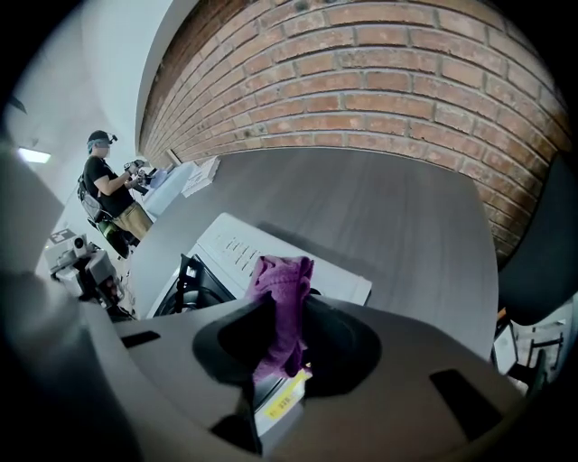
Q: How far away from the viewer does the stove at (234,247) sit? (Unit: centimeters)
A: 18.4 cm, roughly.
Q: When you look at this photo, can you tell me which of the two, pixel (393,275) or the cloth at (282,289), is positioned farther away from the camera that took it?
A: Pixel (393,275) is deeper.
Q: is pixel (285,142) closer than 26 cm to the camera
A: No.
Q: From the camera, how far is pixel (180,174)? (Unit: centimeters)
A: I'd estimate 98.2 cm.
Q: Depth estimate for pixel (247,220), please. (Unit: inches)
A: Its depth is about 13.2 in.
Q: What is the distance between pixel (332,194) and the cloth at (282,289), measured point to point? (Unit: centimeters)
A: Roughly 26.6 cm.
